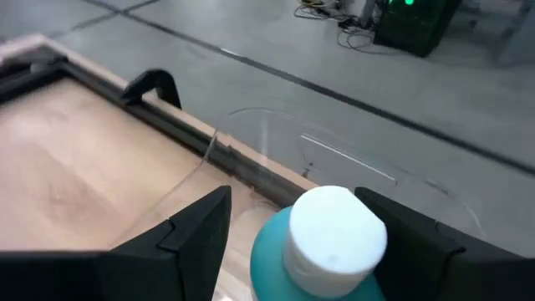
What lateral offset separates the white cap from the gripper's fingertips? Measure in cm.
0.7 centimetres to the right
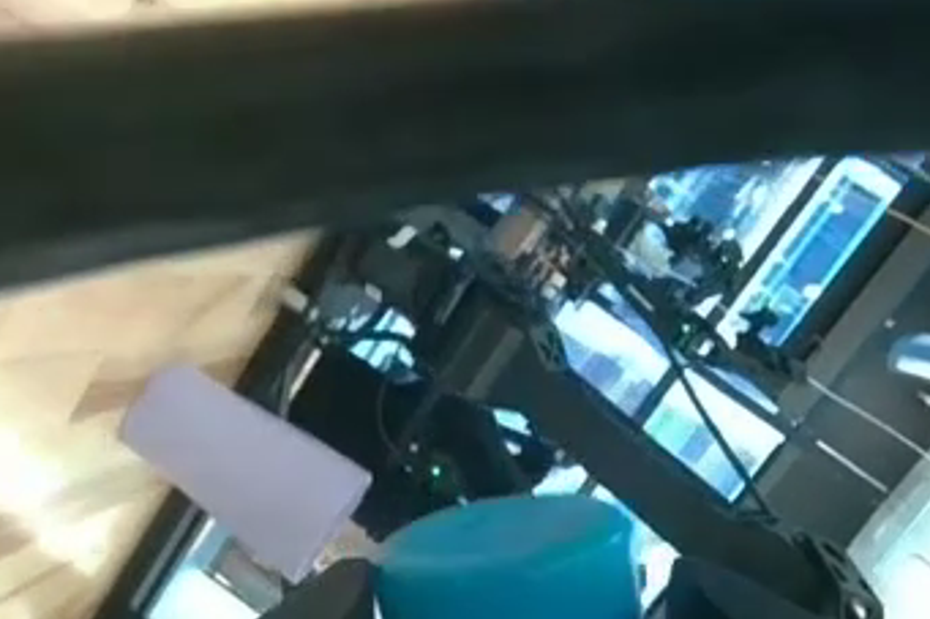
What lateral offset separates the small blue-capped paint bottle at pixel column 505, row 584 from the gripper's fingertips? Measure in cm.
0.5 centimetres to the left
